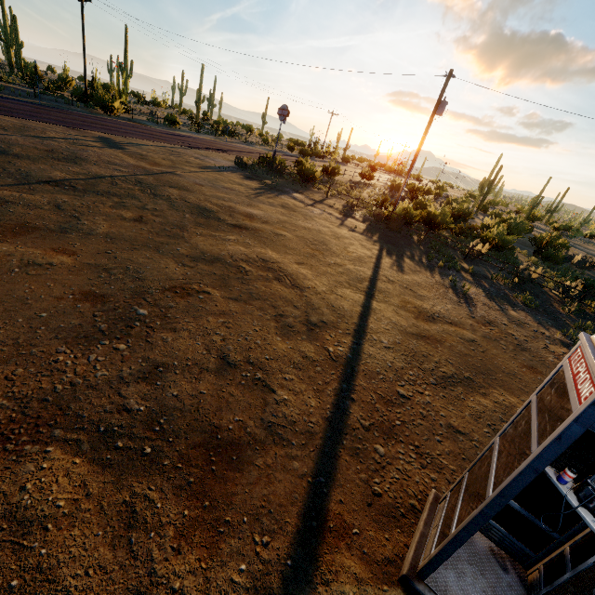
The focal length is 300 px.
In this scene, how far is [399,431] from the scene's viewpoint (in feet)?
15.1

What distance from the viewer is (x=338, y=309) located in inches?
293

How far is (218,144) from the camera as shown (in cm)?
3047

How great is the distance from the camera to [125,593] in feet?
7.78

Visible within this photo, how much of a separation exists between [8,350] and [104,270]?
260cm

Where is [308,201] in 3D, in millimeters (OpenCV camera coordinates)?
(652, -5872, 18156)

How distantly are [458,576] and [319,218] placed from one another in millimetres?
14004

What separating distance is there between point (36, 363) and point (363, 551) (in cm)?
459

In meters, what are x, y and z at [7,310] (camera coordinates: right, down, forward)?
(-4.49, 0.21, 4.61)

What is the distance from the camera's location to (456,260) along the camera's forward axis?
46.4ft

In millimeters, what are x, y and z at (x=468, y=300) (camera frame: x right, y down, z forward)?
(6133, 117, 10695)

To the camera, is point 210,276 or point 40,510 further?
point 210,276

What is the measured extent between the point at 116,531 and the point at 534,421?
3.74 meters

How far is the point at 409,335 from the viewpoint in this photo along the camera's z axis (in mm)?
7340

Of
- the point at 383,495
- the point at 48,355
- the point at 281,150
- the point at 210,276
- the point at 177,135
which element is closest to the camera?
the point at 383,495

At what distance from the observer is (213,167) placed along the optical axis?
18.6 m

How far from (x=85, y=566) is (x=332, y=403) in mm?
3259

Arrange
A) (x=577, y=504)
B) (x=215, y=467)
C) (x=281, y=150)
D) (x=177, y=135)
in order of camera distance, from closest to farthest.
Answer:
1. (x=577, y=504)
2. (x=215, y=467)
3. (x=177, y=135)
4. (x=281, y=150)

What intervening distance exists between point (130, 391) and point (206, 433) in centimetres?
118

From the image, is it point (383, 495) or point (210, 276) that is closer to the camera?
point (383, 495)

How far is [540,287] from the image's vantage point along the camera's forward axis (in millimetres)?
15648

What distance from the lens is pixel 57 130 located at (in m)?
15.4
